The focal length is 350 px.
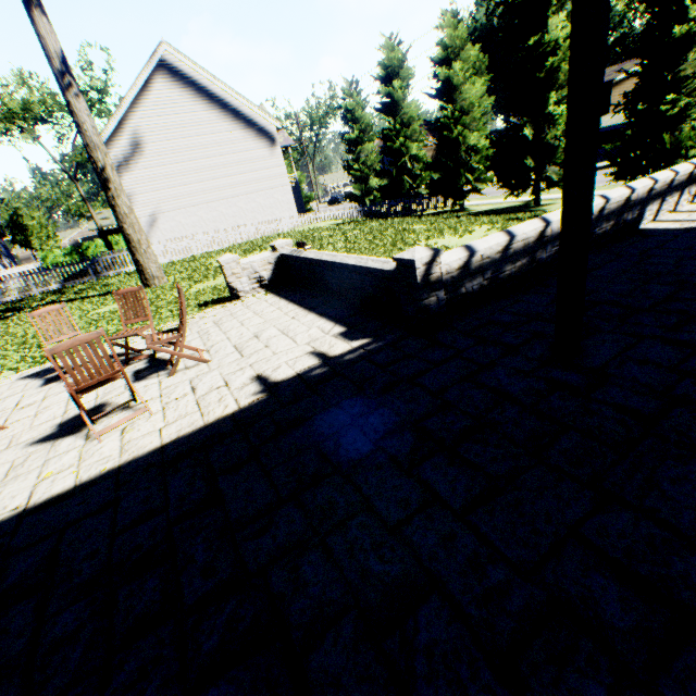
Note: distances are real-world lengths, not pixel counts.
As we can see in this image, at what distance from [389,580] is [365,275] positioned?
164 inches

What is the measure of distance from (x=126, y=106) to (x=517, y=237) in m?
21.9

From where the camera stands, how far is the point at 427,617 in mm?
1683

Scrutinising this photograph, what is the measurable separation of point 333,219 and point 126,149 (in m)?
12.2

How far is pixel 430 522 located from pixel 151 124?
79.6 feet

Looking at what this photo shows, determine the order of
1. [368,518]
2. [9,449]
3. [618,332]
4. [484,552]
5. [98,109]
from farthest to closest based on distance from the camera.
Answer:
[98,109] → [9,449] → [618,332] → [368,518] → [484,552]

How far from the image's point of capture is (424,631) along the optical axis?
64.4 inches

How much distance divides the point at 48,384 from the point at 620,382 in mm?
7749

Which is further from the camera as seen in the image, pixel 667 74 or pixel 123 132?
pixel 123 132

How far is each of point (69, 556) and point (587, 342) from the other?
478 cm

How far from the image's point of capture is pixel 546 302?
4543 mm

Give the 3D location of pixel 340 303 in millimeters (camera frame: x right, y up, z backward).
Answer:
(-128, 799, -6316)

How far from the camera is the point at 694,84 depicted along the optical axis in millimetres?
13102

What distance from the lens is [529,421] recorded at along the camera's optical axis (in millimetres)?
2709

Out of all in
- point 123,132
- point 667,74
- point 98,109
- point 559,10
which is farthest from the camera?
point 98,109

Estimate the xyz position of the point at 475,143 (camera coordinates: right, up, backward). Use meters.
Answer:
(7.86, 12.61, -21.41)

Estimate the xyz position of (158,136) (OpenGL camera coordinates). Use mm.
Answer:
(-10540, 11748, -19328)

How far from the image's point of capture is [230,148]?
21203mm

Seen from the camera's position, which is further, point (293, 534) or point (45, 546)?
point (45, 546)

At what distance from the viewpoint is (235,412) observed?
12.2 feet

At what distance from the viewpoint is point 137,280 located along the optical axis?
1559cm

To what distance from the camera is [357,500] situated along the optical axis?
2377 mm

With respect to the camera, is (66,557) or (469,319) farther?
(469,319)
